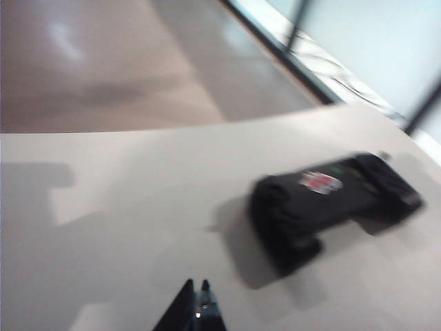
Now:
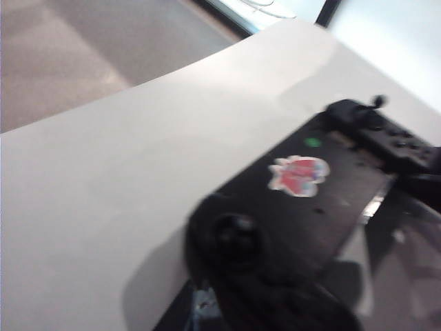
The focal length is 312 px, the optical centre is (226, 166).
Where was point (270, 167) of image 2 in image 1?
[303, 174]
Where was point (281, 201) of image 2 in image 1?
[305, 190]
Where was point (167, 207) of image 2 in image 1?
[245, 182]
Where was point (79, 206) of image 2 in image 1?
[206, 169]
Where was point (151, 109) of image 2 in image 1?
[250, 137]
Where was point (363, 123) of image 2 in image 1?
[374, 168]
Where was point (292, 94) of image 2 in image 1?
[340, 148]
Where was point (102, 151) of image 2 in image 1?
[221, 150]
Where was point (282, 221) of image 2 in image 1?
[301, 198]
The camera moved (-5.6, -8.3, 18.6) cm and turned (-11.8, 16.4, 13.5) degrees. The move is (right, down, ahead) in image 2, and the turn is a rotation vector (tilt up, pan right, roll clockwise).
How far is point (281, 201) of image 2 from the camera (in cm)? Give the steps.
Match in image 1: (305, 190)
Lens distortion: small
Without the rotation = (305, 190) rotated by (11.8, -16.4, -13.5) degrees = (211, 118)
Parallax in y = 118 - 201 = -83 px
Pixels from centre = 118 - 166 = -48 px
Depth = (focal length * move down - pixels from centre * move ahead) / parallax = (312 * (-8.3) - (-48) * 18.6) / (-83) = (-2589.6 - (-892.8)) / (-83) = -1696.8 / (-83) = 20.4 cm
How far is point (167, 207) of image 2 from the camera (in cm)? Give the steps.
Match in image 1: (245, 182)
Lens distortion: small
Without the rotation = (245, 182) rotated by (11.8, -16.4, -13.5) degrees = (150, 123)
Parallax in y = 123 - 207 = -84 px
Pixels from centre = 123 - 166 = -43 px
Depth = (focal length * move down - pixels from centre * move ahead) / parallax = (312 * (-8.3) - (-43) * 18.6) / (-84) = (-2589.6 - (-799.8)) / (-84) = -1789.8 / (-84) = 21.3 cm
